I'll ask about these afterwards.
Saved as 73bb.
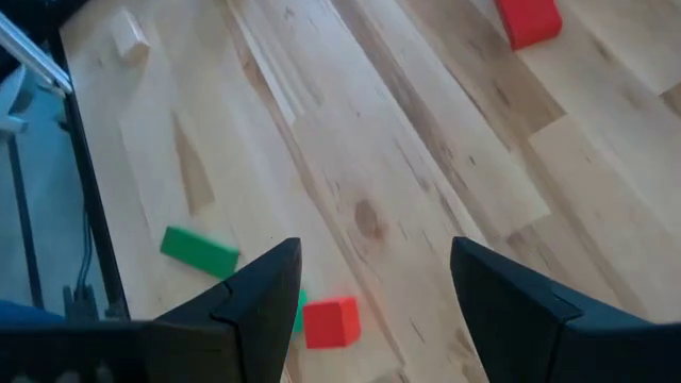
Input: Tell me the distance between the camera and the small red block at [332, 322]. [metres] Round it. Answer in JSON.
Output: {"value_m": 0.23}
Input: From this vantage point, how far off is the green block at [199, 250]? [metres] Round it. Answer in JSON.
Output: {"value_m": 0.29}
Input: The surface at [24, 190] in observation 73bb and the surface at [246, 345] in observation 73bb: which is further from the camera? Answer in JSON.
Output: {"value": "surface at [24, 190] in observation 73bb"}
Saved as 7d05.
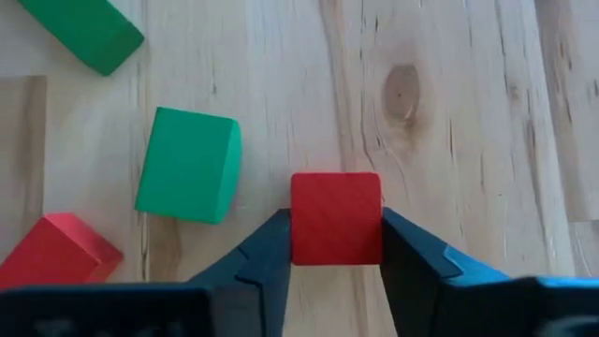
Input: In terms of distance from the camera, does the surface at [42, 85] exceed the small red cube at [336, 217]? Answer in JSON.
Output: {"value": true}
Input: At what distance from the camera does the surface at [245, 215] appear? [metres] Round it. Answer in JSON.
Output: {"value_m": 0.13}
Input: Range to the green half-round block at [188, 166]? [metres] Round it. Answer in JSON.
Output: {"value_m": 0.11}
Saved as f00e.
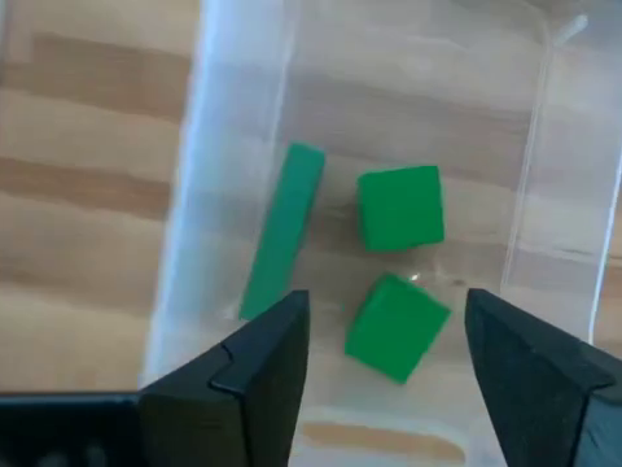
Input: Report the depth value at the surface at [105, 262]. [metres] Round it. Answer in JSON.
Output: {"value_m": 0.20}
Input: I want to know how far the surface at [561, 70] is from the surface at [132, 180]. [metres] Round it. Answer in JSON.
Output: {"value_m": 0.21}
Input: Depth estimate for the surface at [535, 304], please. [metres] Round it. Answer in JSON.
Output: {"value_m": 0.19}
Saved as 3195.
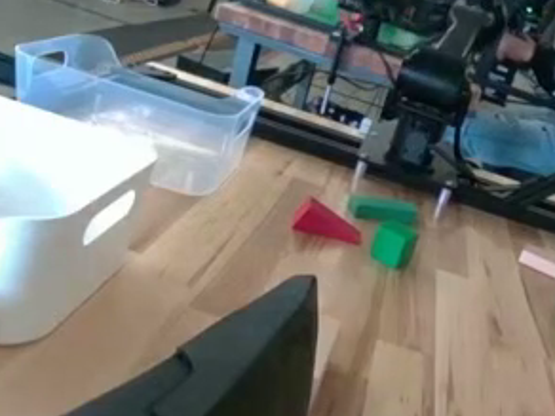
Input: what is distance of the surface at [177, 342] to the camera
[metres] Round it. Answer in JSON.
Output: {"value_m": 0.39}
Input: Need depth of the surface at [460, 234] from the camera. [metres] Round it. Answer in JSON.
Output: {"value_m": 0.65}
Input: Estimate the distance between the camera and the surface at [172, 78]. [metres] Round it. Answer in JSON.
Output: {"value_m": 0.84}
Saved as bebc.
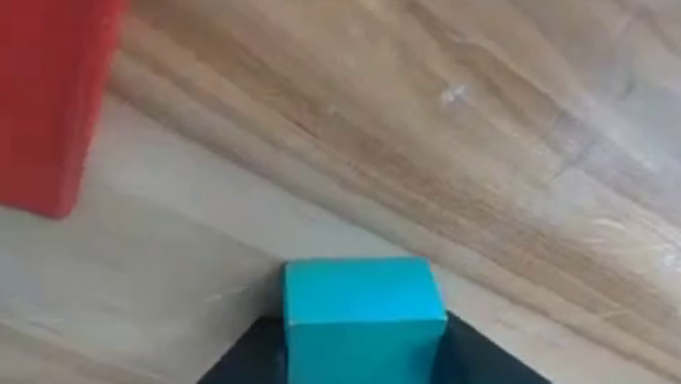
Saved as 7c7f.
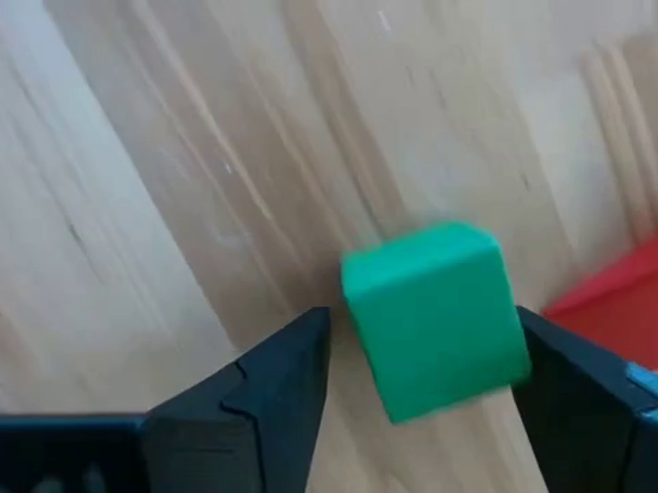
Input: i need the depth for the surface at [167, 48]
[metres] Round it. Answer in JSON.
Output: {"value_m": 0.11}
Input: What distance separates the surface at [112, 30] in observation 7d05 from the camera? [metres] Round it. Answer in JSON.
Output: {"value_m": 0.12}
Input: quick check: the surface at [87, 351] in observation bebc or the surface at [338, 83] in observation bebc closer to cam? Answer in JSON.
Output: {"value": "surface at [338, 83] in observation bebc"}
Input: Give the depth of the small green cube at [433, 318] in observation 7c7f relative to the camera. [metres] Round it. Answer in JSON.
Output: {"value_m": 0.08}
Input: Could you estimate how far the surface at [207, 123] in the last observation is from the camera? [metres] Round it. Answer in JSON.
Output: {"value_m": 0.11}
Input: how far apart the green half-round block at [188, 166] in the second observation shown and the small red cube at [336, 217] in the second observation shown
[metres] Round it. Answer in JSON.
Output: {"value_m": 0.05}
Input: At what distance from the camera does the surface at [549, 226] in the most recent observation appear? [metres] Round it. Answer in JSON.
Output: {"value_m": 0.11}
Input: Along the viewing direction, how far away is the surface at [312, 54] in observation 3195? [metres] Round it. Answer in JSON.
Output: {"value_m": 1.85}
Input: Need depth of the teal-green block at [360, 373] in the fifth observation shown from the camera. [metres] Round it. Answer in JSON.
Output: {"value_m": 0.10}
